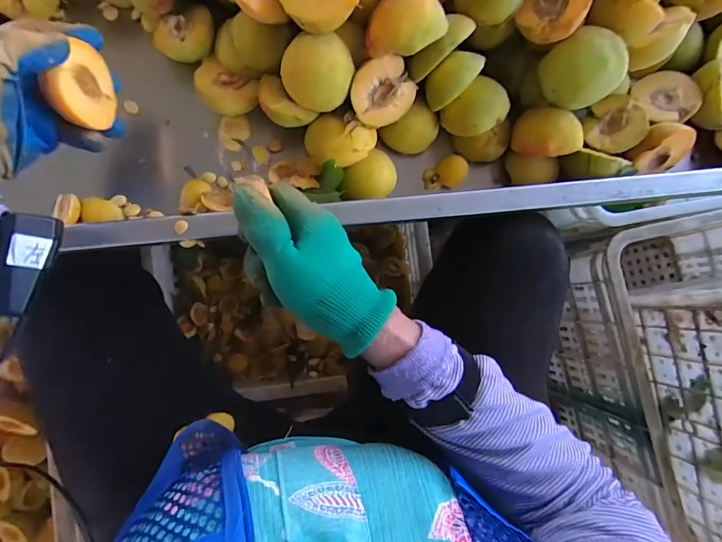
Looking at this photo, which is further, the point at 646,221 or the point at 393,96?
the point at 646,221

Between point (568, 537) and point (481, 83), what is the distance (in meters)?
0.342

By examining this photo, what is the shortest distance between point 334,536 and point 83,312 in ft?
1.206

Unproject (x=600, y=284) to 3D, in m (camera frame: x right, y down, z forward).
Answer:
(0.323, 0.018, 0.559)

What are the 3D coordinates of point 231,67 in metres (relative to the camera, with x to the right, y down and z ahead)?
(-0.119, -0.185, 0.366)

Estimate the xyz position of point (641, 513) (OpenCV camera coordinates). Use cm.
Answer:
(17.7, 15.4, 26.0)

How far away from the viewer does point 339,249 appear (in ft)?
0.848

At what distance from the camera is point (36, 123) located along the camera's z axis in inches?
11.62

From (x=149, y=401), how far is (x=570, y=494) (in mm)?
441

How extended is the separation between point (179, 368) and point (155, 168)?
24.7 centimetres

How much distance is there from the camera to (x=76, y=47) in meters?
0.297

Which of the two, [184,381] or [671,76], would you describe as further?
[184,381]

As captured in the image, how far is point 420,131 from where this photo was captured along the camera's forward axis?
38.0 cm

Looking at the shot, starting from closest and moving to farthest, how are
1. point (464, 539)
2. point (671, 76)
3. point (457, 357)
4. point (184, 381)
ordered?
1. point (464, 539)
2. point (457, 357)
3. point (671, 76)
4. point (184, 381)

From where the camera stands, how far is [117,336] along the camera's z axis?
450 mm

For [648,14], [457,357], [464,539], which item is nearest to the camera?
[464,539]

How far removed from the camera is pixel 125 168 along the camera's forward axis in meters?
0.433

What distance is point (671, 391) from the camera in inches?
21.20

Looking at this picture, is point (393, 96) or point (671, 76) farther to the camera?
point (671, 76)

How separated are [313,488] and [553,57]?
378 millimetres

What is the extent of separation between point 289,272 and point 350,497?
0.138 meters

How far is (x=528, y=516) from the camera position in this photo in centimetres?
27.4

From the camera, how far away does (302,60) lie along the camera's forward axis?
315 millimetres
